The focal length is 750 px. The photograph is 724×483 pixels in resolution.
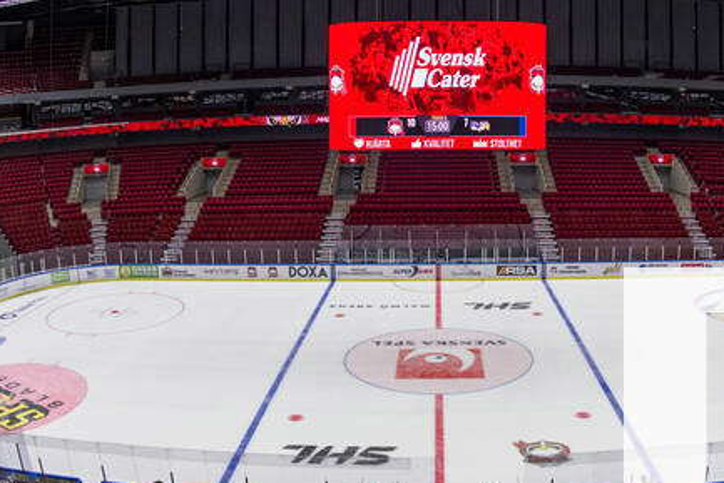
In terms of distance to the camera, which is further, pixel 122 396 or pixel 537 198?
pixel 537 198

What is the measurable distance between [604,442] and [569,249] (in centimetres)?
1796

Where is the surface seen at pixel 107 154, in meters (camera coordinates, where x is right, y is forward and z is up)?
(-13.53, 43.11, 4.75)

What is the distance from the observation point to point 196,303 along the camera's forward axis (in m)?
29.4

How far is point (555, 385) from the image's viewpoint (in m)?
19.4

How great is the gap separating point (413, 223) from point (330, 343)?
43.7 ft

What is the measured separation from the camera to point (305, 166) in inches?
1627

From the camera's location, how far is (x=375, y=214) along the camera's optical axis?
36537mm

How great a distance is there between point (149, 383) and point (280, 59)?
26.9 meters

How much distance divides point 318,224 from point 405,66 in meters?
15.7

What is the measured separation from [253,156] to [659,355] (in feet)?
88.7

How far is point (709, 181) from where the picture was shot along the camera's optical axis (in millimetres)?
38168

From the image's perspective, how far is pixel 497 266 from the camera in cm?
3250

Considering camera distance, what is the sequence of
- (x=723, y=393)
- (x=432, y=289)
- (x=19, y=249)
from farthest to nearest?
(x=19, y=249) > (x=432, y=289) > (x=723, y=393)

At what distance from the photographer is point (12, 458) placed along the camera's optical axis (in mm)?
16182

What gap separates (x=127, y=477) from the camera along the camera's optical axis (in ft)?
50.8

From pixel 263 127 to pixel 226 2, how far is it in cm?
765

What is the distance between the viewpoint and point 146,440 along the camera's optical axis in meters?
17.5

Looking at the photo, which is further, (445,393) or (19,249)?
(19,249)

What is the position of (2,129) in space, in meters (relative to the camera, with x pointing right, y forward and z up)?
(-18.01, 41.08, 5.73)

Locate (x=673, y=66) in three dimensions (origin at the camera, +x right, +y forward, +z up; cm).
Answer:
(1809, 4160, 1018)

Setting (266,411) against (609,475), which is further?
(266,411)

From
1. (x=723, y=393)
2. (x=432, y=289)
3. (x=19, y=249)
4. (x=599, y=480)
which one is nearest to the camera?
(x=599, y=480)
